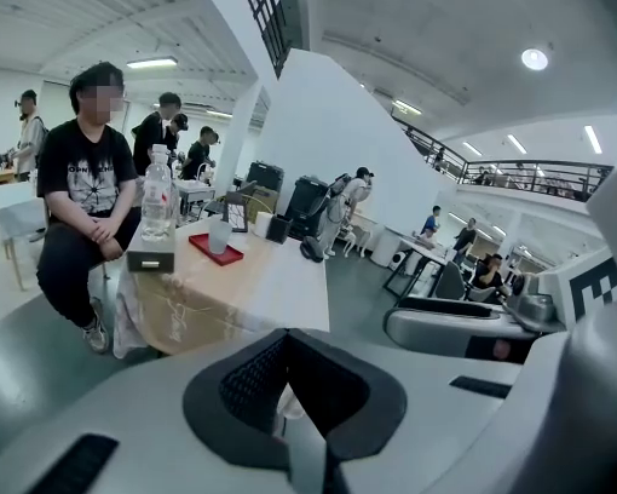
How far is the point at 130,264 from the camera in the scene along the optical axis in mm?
309

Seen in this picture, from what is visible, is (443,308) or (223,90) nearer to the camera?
(443,308)

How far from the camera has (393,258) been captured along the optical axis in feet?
11.53

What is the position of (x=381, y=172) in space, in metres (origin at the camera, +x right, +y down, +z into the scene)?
(1.443, -1.426, 3.323)

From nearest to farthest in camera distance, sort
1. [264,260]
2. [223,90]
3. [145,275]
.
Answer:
[145,275] → [264,260] → [223,90]

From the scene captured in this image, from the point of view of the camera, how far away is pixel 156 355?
24.70 inches

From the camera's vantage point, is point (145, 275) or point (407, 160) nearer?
point (145, 275)

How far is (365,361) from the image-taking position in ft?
0.23

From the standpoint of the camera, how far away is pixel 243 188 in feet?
5.25

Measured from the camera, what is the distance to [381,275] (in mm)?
3053

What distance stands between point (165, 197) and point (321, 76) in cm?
397.2

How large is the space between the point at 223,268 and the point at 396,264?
11.554ft

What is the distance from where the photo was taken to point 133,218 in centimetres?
64.4

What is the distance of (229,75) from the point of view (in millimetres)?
2290

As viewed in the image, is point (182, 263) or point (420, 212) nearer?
point (182, 263)

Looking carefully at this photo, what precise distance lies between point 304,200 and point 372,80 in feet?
13.07

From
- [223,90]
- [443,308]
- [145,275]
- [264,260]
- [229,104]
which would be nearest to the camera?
[443,308]

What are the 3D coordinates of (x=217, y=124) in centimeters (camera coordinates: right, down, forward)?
(-239.5, -334.8, 396.4)

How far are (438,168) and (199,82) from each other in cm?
636.0

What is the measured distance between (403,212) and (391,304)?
2155mm

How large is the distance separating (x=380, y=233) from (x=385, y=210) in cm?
46.7

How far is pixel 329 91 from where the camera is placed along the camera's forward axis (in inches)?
111.05

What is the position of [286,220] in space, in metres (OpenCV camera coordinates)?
(-0.105, -0.124, 0.856)
